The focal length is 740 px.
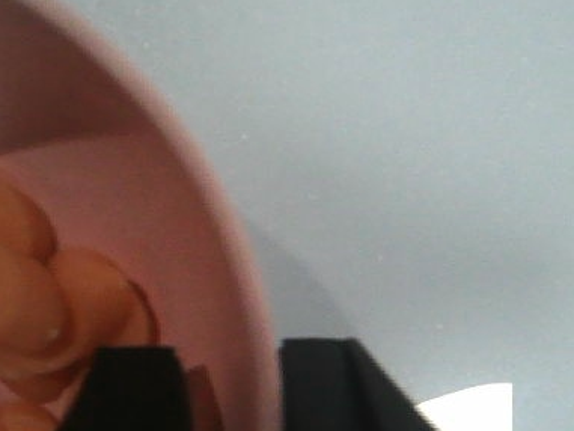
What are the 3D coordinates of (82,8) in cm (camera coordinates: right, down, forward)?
(-4.2, -4.3, 14.9)

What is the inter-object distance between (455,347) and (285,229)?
0.041 m

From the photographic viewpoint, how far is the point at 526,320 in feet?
0.508

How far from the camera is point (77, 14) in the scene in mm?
147

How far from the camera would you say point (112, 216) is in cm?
14.0

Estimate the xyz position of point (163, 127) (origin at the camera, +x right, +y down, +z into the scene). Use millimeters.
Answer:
(-24, -17, 141)

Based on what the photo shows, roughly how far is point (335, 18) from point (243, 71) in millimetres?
21

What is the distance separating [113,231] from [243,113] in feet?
0.118

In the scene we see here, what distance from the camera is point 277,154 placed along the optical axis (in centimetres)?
15.2

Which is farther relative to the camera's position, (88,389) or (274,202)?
(274,202)

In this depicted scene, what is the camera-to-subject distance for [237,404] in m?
0.105

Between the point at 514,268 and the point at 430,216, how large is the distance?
0.064ft

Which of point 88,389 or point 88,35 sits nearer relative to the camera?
point 88,389

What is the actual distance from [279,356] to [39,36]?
67 millimetres

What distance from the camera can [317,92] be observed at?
15.1 cm

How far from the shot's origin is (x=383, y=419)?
8.9cm

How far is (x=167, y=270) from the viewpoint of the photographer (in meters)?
0.138

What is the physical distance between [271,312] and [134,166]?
0.138 feet

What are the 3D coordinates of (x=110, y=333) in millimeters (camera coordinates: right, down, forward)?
(-33, 23, 139)

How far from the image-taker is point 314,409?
0.096 metres
